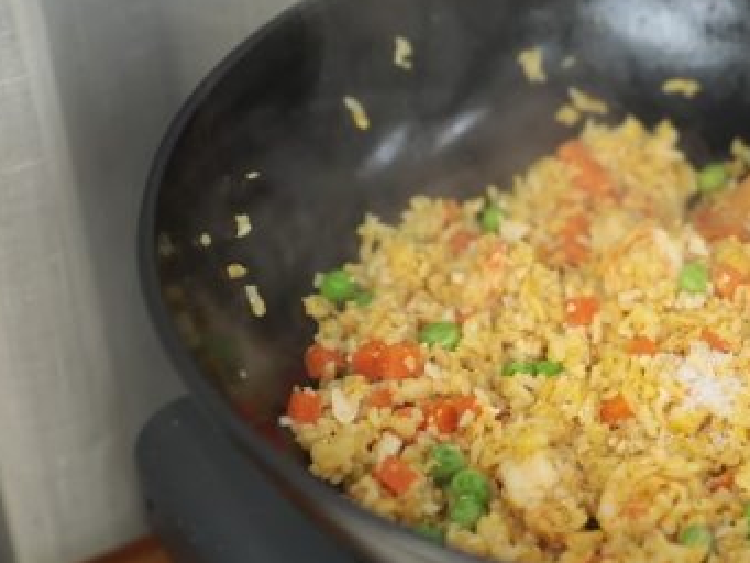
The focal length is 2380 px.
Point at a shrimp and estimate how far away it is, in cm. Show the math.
Pixel: (544, 493)
Edges: (515, 460), (577, 531)
Size in pixels = sqrt((577 - 515)**2 + (531 - 460)**2) = 94 px
Actual size ~ 2.3 cm
Distance = focal length * actual size / size in pixels = 2380 * 2.3 / 94 = 58.2 cm
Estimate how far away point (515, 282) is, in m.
0.64
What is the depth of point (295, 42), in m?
0.63
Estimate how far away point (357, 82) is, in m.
0.65
